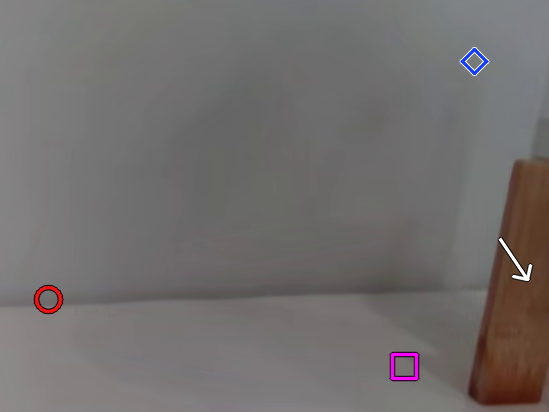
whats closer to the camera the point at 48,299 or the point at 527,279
The point at 527,279

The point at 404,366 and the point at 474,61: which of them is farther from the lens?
The point at 474,61

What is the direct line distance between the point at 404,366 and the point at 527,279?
3.9 in

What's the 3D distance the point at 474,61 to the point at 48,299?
15.8 in

